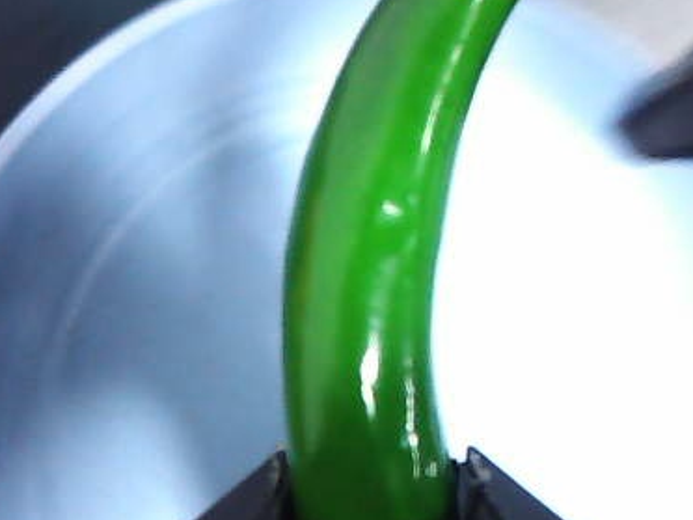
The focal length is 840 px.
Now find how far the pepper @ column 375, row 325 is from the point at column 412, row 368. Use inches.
0.3
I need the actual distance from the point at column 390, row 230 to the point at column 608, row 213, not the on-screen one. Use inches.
7.5
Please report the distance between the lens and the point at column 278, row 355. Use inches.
9.3
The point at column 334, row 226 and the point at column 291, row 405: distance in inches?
1.0
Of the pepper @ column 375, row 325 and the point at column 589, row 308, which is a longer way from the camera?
point at column 589, row 308
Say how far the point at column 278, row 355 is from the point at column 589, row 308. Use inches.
4.1
